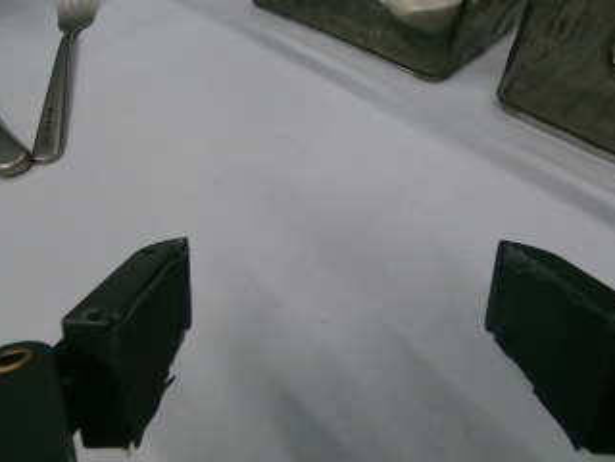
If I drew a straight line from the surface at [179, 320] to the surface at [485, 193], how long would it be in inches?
About 4.9 inches.
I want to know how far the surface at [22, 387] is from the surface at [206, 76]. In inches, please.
About 7.9 inches.
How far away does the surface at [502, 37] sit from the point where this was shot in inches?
About 8.8 inches.
